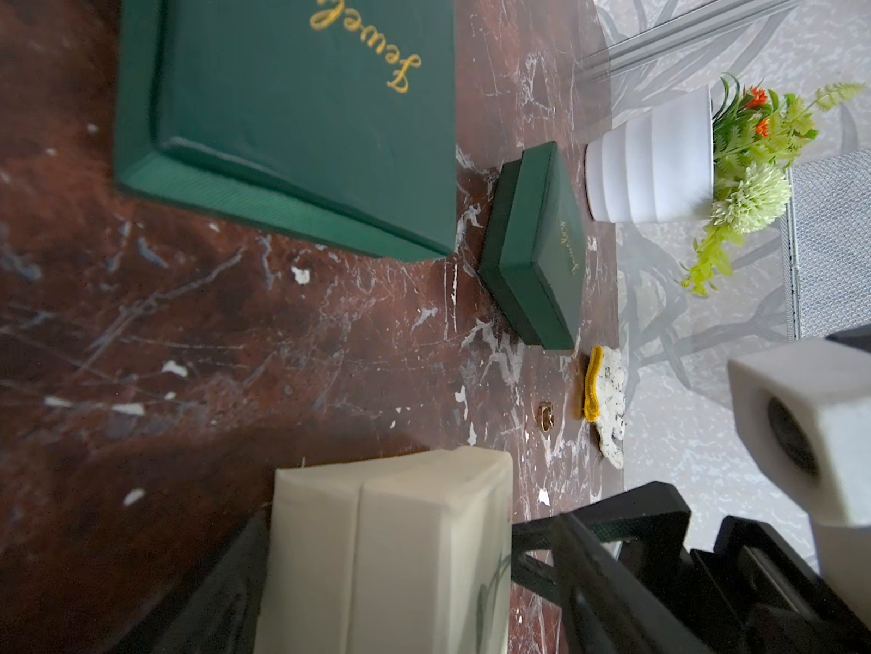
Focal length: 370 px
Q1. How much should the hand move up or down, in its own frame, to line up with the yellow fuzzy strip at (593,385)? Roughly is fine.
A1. down 6 inches

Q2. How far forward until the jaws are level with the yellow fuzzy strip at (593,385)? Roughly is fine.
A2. approximately 10 inches

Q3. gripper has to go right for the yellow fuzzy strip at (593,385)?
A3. yes

